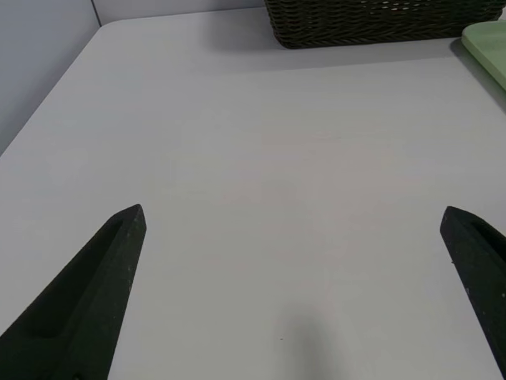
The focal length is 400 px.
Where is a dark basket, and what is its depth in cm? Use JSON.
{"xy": [312, 22], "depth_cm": 41.9}
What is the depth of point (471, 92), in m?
0.348
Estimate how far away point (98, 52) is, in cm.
49.4
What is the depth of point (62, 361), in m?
0.069
